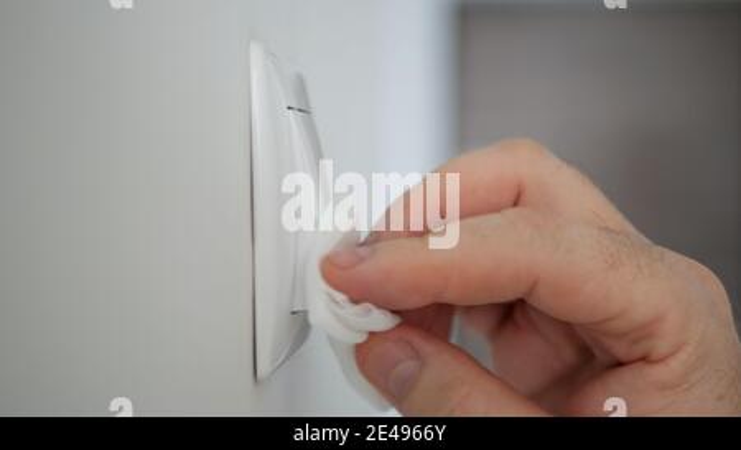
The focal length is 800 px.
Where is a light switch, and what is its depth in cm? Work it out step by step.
Location: (267, 201)
Endpoints: (267, 376), (277, 60)
Size in the image = √((277 − 267)² + (376 − 60)²) = 316 px
Physical size ≈ 7.8 cm
Depth = focal length × physical size / size in the image = 800 × 7.8 / 316 = 19.7 cm
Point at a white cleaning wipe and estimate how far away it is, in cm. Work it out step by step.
Location: (344, 315)
Endpoints: (320, 236), (377, 407)
Size in the image = √((377 − 320)² + (407 − 236)²) = 180 px
Physical size ≈ 4.3 cm
Depth = focal length × physical size / size in the image = 800 × 4.3 / 180 = 19.1 cm
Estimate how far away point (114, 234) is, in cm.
15.3
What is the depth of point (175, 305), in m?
0.17
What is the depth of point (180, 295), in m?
0.17
